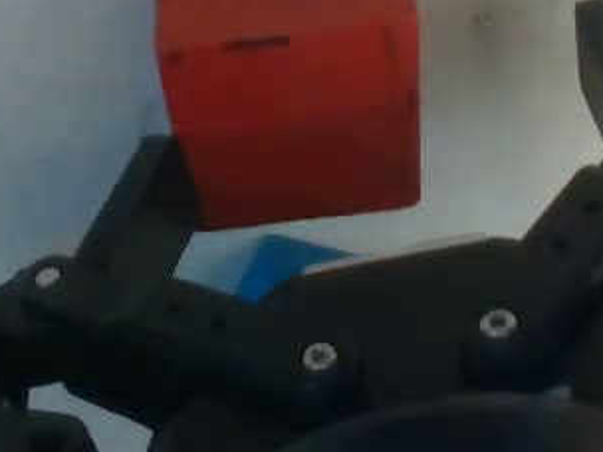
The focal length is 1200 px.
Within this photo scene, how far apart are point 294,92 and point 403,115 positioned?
0.02 meters

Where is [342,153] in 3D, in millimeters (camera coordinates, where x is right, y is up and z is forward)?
(8, 14, 230)

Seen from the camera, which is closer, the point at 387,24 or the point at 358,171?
the point at 387,24

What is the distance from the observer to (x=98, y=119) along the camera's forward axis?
0.963 feet

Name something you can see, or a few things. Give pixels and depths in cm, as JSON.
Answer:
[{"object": "red block", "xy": [290, 54], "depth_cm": 21.4}]

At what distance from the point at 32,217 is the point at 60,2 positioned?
70mm

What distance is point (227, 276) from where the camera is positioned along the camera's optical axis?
0.34m

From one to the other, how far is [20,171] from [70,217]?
0.066 feet

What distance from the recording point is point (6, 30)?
0.894ft

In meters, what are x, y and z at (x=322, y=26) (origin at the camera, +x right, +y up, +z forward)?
(0.004, 0.035, 0.213)

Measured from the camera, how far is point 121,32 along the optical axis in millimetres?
275

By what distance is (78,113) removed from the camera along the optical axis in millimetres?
292

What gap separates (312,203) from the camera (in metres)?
0.24

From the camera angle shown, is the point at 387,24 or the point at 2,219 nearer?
the point at 387,24

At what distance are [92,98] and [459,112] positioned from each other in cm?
9.0

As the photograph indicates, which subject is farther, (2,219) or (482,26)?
(2,219)

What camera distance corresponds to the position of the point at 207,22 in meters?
0.22

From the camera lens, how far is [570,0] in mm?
281
